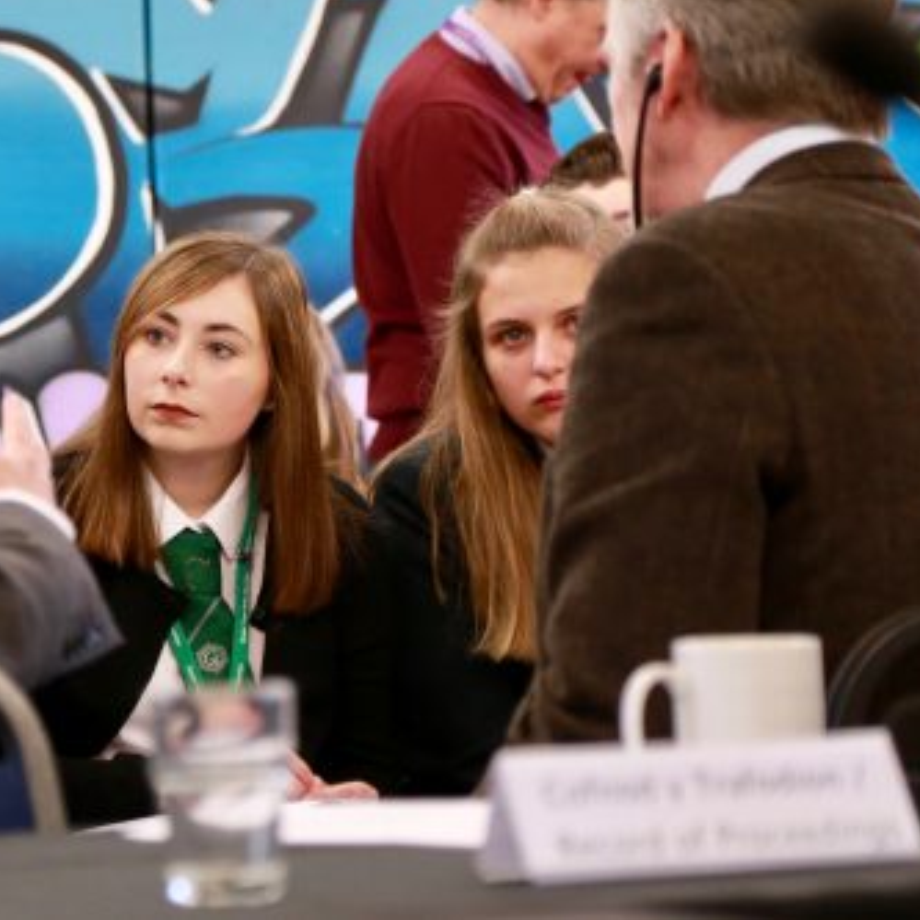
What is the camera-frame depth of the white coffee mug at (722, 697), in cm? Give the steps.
Edges: (619, 697), (825, 685)
Physical size across the view: about 9.0 cm
Size in pixels = sqrt((825 - 619)^2 + (697 - 685)^2) = 206 px
Focal length: about 7910 px
Depth = focal length * physical size / size in pixels = 7910 * 9.0 / 206 = 345.6 cm
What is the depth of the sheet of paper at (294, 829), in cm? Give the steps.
Edges: (88, 831), (486, 829)
Physical size across the view: about 17.4 cm
Size in pixels = sqrt((486 - 88)^2 + (831 - 829)^2) = 398 px
Depth = focal length * physical size / size in pixels = 7910 * 17.4 / 398 = 345.8 cm
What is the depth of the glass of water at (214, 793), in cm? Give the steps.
Edges: (223, 686), (223, 908)
Physical size across the view: about 9.1 cm
Size in pixels = 908 - 686 = 222 px
Depth = focal length * physical size / size in pixels = 7910 * 9.1 / 222 = 324.2 cm
